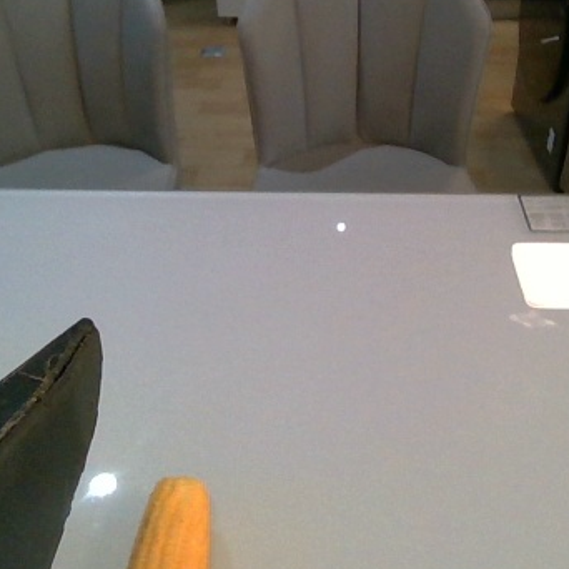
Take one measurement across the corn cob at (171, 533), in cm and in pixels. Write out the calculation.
Actual span ≈ 4.2 cm
Endpoints: (138, 533), (210, 533)
Span in pixels = 210 − 138 = 72 px
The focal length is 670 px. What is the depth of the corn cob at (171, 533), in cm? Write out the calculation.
Distance = focal length × actual span / span in pixels = 670 × 4.2 / 72 = 39.1 cm
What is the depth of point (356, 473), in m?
0.475
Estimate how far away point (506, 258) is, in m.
0.689
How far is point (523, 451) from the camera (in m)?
0.492
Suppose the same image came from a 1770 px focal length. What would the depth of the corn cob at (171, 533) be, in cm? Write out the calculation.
Distance = focal length × actual span / span in pixels = 1770 × 4.2 / 72 = 103.2 cm
